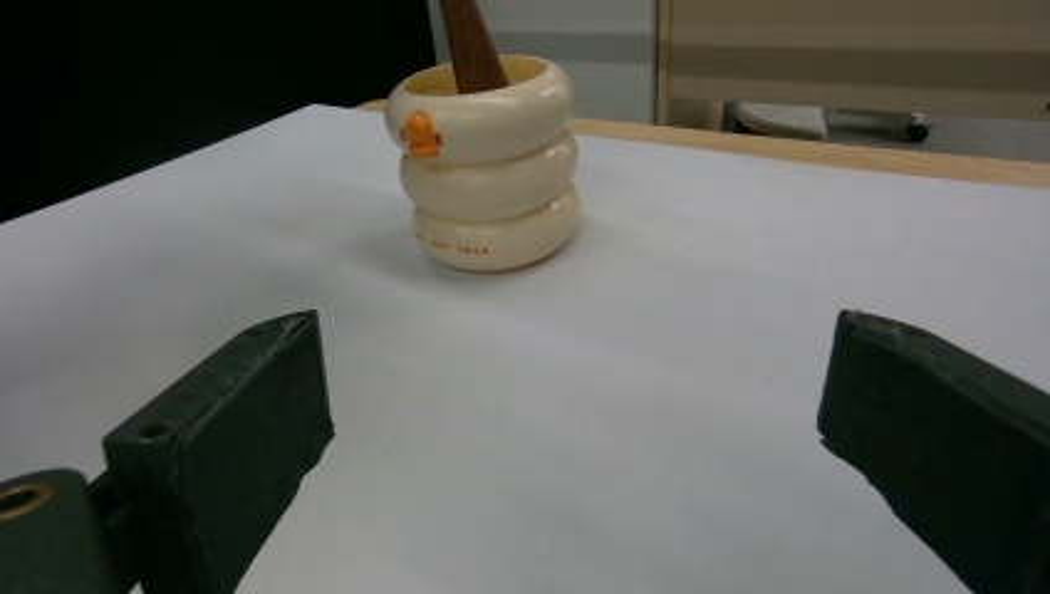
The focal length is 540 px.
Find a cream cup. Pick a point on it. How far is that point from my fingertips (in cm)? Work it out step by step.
Where the fingertips would meet: pixel (566, 327), depth ≈ 11.2 cm
Cream cup: pixel (503, 243), depth ≈ 29.3 cm
Forward = object depth − fingertip depth = 29.3 − 11.2 = 18.1 cm
Right of the fingertips ≈ -2.0 cm
Down from the fingertips ≈ -3.5 cm
Distance = √(forward² + right² + down²) = √(18.1² + (-2.0)² + (-3.5)²) = 18.5 cm
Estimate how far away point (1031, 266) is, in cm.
26.3
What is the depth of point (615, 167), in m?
0.413
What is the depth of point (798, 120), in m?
1.778
